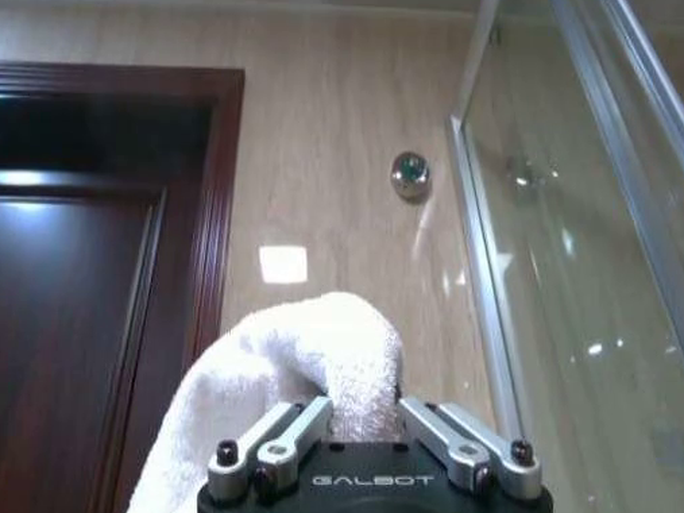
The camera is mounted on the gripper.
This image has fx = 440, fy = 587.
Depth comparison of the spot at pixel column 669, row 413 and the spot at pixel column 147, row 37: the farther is the spot at pixel column 147, row 37.
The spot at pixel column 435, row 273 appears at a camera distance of 888 millimetres.
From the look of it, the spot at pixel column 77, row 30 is 1124 millimetres from the camera.
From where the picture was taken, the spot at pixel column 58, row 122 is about 1022 millimetres away.
